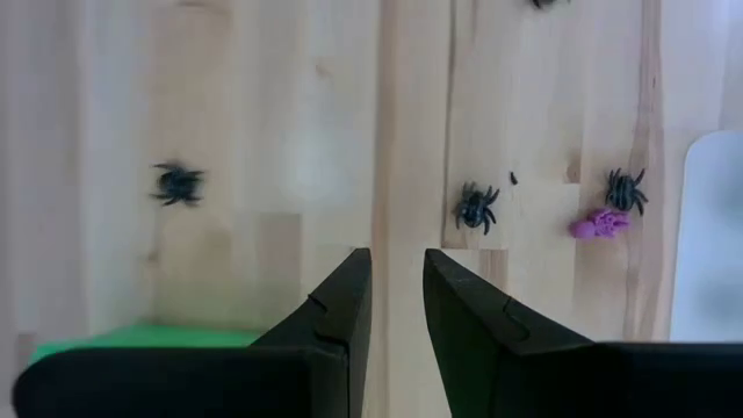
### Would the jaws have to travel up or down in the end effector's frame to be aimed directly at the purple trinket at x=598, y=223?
down

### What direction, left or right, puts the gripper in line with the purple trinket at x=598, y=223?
right

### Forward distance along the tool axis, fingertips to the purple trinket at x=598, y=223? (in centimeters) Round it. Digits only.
11

